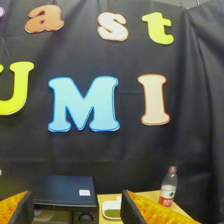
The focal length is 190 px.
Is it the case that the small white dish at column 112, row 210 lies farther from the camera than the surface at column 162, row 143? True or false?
False.
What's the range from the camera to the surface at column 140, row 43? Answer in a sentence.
The range from the camera to the surface at column 140, row 43 is 111.5 centimetres.
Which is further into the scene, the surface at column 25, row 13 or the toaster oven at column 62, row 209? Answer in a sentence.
Of the surface at column 25, row 13 and the toaster oven at column 62, row 209, the camera is farther from the surface at column 25, row 13.
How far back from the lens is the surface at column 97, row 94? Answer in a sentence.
The surface at column 97, row 94 is at a depth of 100.2 centimetres.
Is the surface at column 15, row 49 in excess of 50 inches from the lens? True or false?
False.
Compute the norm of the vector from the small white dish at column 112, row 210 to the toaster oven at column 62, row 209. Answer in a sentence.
The distance of the small white dish at column 112, row 210 from the toaster oven at column 62, row 209 is about 27.9 centimetres.
